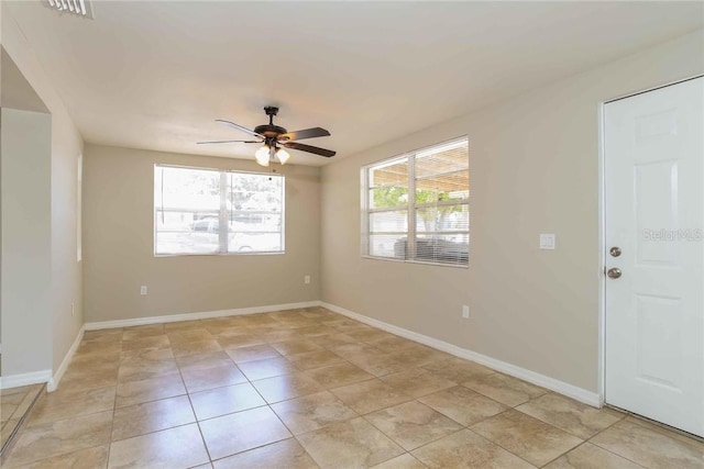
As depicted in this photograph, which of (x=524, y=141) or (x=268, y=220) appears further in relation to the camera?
(x=268, y=220)

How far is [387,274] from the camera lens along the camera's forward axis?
4.76m

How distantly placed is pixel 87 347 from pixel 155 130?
8.16ft

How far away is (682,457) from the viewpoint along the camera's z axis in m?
2.05

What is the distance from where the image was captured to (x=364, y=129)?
13.6 ft

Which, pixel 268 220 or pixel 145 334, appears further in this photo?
pixel 268 220

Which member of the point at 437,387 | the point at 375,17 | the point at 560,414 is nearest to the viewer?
the point at 375,17

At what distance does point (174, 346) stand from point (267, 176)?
9.71ft

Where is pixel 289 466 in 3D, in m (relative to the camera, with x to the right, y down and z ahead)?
(-0.33, 1.23, 1.98)

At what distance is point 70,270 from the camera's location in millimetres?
3779

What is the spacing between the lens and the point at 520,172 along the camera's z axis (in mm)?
3205

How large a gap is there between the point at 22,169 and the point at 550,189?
4087 mm

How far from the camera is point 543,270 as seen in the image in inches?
119

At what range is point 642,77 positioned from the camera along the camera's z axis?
2447 millimetres

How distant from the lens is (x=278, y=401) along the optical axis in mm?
2750

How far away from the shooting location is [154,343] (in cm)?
421

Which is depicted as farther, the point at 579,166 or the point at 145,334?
the point at 145,334

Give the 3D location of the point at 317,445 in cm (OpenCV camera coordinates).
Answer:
(-20, 123, 217)

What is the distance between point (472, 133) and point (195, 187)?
3942mm

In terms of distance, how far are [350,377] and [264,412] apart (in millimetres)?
867

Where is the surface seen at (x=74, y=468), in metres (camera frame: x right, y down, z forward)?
(-1.45, 1.23, 1.95)

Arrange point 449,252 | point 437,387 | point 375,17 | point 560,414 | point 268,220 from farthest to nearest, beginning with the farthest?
point 268,220, point 449,252, point 437,387, point 560,414, point 375,17

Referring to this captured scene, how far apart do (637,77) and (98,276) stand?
5932 millimetres
